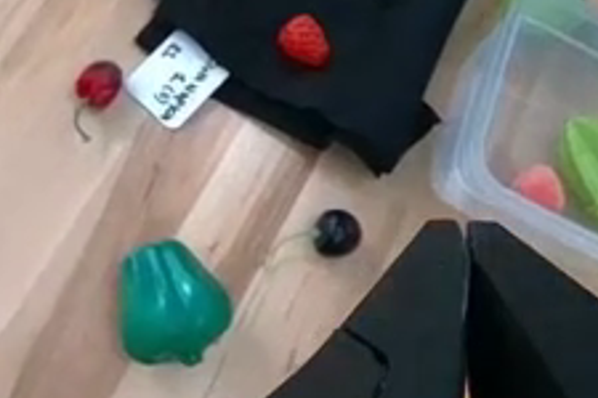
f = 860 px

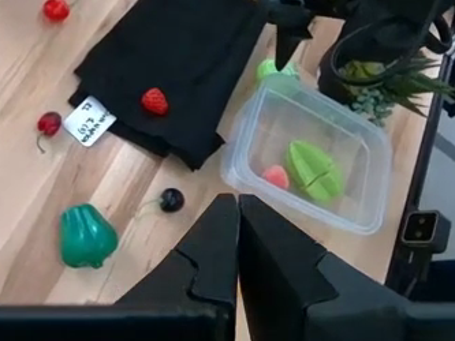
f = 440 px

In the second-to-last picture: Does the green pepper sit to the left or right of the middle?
Left.
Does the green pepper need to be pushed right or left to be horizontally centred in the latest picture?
Right.
